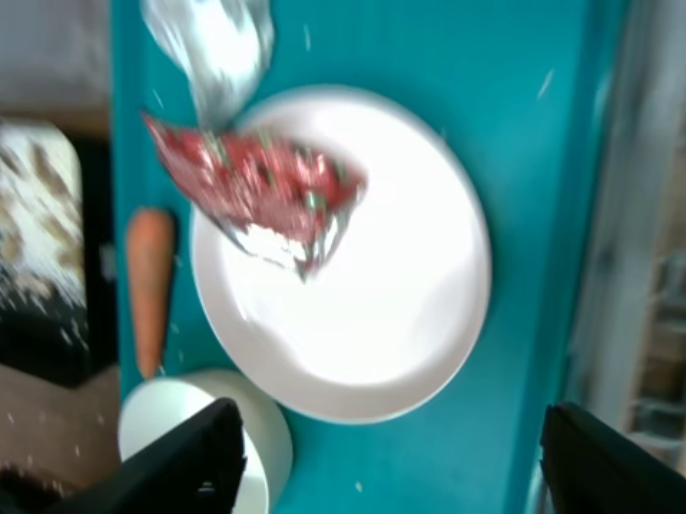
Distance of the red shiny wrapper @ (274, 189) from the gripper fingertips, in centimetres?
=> 18.4 cm
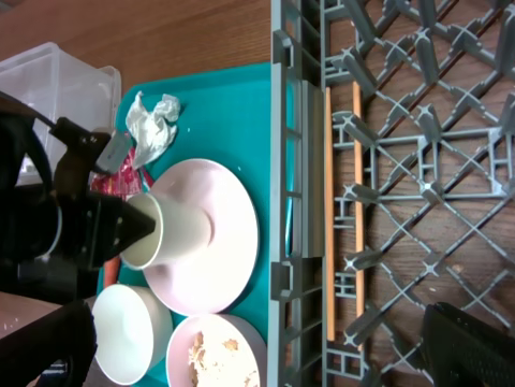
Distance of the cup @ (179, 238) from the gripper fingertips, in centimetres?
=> 29.3 cm
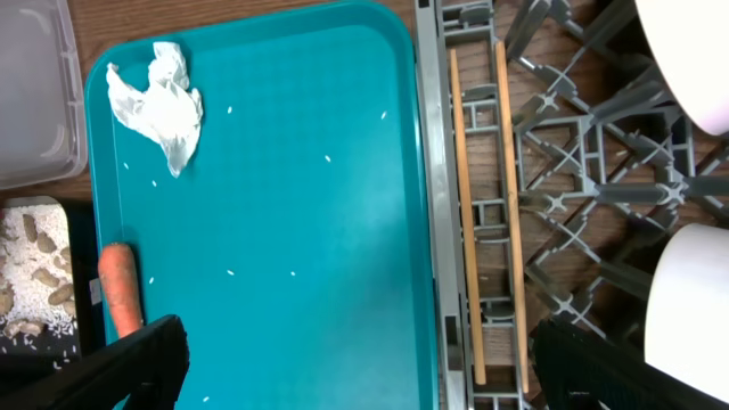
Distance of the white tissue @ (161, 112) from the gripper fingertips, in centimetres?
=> 28.7 cm
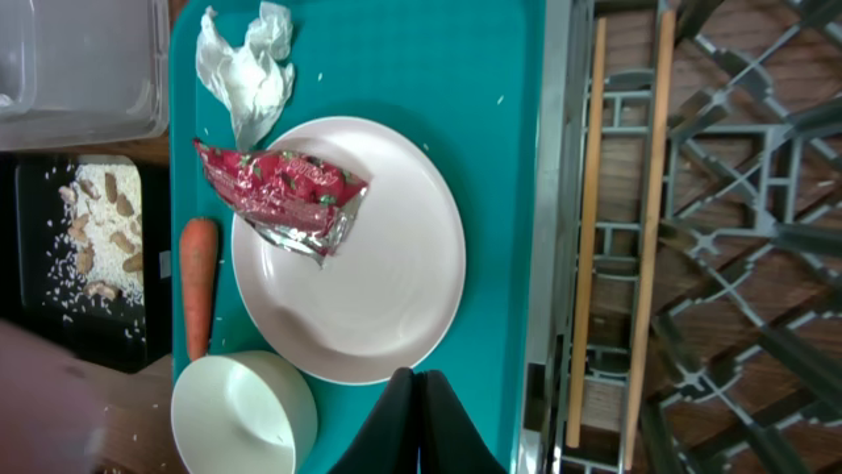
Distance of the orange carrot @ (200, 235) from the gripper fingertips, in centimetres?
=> 30.6 cm
